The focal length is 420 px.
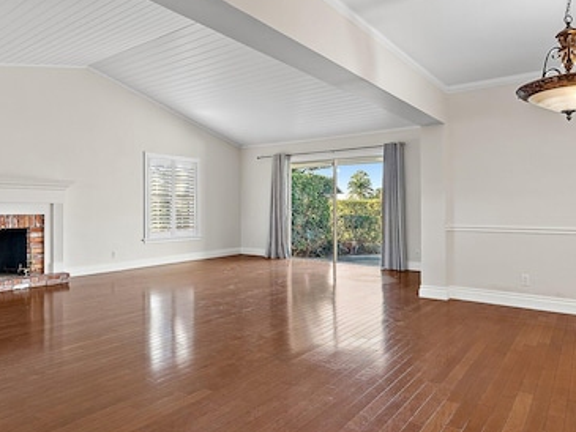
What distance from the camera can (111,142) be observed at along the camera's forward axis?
729 cm

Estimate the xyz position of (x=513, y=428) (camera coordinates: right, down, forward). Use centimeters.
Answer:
(118, 111, 220)

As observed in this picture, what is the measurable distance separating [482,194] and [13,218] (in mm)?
6431

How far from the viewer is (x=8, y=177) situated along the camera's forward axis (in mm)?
6022

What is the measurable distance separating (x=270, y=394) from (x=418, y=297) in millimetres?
3222

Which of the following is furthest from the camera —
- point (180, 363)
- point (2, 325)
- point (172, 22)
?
point (172, 22)

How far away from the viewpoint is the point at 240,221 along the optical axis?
9979 millimetres

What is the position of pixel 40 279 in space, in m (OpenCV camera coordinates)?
(-3.63, 0.93, 6.09)

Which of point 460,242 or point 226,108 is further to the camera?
point 226,108

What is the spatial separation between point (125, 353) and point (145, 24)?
3.69 m

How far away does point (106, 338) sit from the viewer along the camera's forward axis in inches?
144

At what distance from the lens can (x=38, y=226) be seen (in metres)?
6.31

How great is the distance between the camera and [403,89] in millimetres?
4142

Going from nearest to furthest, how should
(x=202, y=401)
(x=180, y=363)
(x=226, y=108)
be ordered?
1. (x=202, y=401)
2. (x=180, y=363)
3. (x=226, y=108)

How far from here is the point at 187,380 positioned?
2784 mm

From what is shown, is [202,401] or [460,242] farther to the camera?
[460,242]

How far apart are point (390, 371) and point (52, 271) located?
5.55m

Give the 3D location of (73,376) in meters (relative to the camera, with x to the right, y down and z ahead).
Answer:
(-1.47, 1.09, 2.85)

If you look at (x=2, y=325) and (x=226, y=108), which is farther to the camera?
(x=226, y=108)

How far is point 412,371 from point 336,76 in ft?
7.69

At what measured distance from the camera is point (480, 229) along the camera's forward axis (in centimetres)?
504

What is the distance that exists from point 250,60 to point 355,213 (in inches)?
151

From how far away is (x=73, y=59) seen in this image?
6169 millimetres
